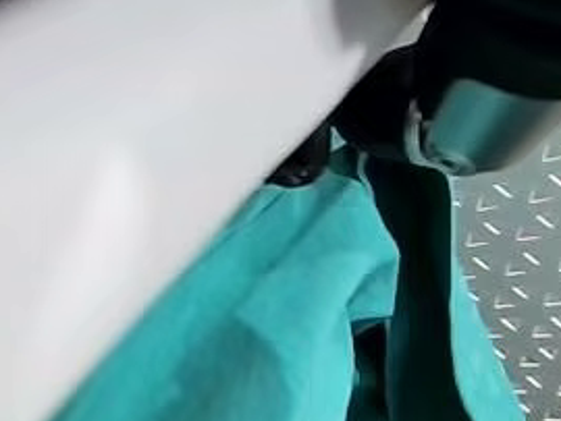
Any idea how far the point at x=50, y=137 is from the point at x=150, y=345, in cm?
8.9 cm
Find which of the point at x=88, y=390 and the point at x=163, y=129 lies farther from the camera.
The point at x=88, y=390
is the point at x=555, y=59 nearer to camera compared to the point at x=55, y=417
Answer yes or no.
Yes
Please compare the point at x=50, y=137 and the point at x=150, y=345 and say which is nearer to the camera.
The point at x=50, y=137
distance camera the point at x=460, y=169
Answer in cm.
10.6 cm
